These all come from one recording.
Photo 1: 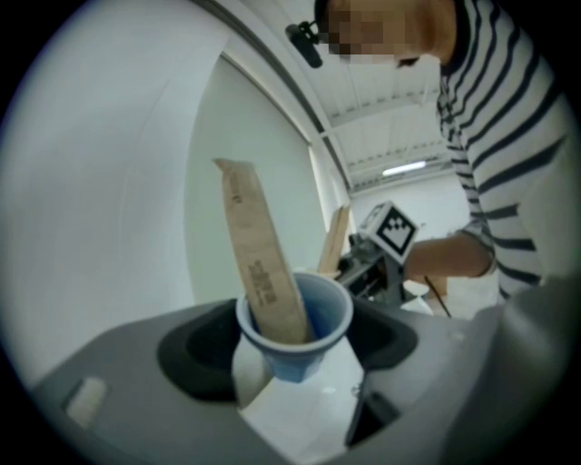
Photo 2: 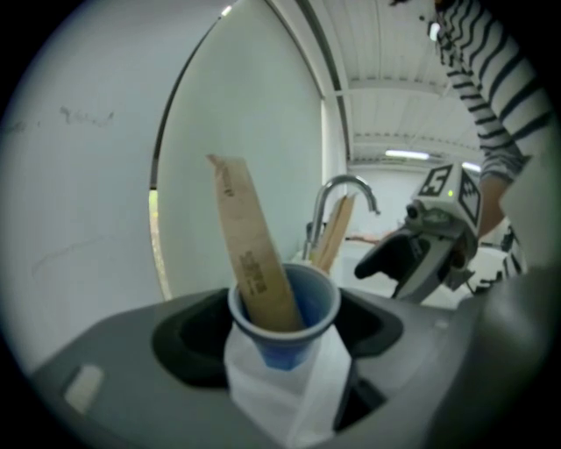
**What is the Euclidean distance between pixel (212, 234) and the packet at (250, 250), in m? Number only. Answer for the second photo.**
0.25

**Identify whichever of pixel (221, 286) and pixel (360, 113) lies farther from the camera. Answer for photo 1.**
pixel (360, 113)

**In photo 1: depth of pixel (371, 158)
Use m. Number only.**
2.82

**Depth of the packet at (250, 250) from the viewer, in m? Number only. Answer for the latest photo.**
0.09

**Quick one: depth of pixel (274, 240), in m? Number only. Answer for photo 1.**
0.10

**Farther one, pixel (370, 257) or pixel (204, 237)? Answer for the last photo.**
pixel (204, 237)

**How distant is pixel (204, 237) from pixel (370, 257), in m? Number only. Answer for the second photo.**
0.33

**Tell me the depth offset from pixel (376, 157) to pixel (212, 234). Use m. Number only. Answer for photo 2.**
-3.08

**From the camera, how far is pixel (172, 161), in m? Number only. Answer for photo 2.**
0.20

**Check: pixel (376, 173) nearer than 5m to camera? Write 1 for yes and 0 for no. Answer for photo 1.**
1

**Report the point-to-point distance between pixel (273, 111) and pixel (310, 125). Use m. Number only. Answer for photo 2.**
0.66

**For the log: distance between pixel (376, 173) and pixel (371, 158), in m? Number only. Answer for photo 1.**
0.79

